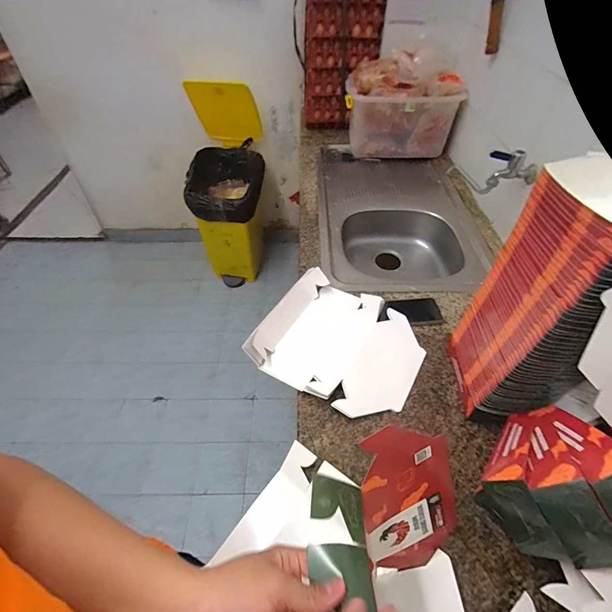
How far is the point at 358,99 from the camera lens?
1.243 metres

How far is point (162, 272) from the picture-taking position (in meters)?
2.078

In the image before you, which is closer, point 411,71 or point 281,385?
point 411,71

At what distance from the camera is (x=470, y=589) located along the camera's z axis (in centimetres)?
49.7

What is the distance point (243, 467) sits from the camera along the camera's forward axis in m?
1.376

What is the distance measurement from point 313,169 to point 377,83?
1.160 feet

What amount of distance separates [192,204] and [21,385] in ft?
3.917

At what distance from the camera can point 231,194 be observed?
186.0 cm

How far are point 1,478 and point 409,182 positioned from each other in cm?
127.7

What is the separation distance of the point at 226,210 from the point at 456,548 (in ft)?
4.975

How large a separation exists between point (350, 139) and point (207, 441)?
1374 mm

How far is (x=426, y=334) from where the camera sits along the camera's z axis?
31.50 inches

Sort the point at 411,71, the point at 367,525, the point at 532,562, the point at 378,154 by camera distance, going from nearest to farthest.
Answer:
the point at 367,525
the point at 532,562
the point at 411,71
the point at 378,154

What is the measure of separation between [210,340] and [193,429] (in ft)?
1.483

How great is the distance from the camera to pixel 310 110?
1480mm

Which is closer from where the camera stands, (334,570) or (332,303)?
(334,570)

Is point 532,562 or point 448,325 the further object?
point 448,325

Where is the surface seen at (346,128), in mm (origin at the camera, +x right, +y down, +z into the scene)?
(166, -734, 1420)

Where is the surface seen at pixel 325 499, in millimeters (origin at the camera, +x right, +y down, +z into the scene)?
(20, 198, 352)

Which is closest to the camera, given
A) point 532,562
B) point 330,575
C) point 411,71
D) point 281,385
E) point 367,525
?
point 330,575

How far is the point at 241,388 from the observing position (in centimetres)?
158.9

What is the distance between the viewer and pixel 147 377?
5.395 ft

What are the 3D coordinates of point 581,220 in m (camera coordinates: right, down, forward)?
(0.314, -0.098, 0.393)
